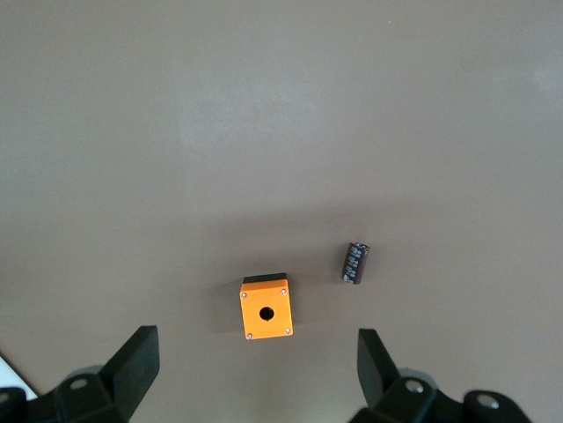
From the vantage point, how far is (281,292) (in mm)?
500

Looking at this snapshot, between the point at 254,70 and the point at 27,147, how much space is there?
0.366 m

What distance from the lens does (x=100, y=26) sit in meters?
0.489

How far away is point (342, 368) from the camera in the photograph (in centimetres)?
59.4

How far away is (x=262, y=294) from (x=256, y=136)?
23.8 cm

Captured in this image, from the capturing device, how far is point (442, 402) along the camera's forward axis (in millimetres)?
103

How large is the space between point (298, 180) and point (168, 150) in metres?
0.206

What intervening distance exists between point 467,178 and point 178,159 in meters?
0.458

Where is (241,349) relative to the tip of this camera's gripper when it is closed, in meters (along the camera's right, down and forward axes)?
(-0.062, 0.174, 0.419)

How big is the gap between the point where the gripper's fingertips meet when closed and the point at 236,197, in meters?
0.388

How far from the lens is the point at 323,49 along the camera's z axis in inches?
19.74

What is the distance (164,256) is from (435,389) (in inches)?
19.86

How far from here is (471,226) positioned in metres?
0.554

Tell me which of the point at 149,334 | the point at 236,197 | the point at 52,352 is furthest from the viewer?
the point at 52,352

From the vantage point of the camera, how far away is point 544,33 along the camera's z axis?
0.505 m

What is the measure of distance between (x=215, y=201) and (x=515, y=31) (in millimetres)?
520

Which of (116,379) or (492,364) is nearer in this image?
(116,379)

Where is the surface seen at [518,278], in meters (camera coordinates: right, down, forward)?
(0.399, 0.112, 0.572)

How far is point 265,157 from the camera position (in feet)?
1.729

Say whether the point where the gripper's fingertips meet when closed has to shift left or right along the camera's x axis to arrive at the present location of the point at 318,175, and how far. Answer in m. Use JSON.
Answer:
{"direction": "right", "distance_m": 0.064}

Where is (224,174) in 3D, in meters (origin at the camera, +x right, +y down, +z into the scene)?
(-0.092, -0.059, 0.530)

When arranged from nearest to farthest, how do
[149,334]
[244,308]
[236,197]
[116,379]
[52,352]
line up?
1. [116,379]
2. [149,334]
3. [244,308]
4. [236,197]
5. [52,352]

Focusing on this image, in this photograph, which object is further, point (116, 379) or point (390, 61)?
point (390, 61)

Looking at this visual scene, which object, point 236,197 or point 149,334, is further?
point 236,197

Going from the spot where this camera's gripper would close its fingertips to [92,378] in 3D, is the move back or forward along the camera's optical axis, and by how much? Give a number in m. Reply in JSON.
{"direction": "back", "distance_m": 0.044}

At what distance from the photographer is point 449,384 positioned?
23.82 inches

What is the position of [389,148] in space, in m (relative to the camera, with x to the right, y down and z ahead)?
(0.164, -0.100, 0.529)
